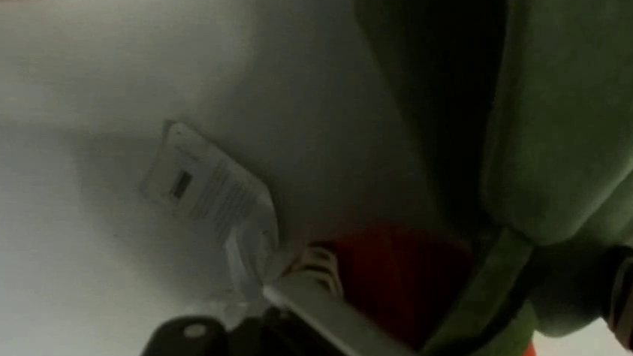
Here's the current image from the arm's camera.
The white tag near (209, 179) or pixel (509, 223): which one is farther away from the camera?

white tag near (209, 179)

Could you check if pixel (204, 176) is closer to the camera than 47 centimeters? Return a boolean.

True

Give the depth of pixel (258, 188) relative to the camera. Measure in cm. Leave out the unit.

19.3

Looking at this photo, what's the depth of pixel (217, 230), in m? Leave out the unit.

0.204

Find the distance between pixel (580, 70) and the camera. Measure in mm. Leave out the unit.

117

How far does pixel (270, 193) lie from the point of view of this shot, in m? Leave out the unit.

0.193

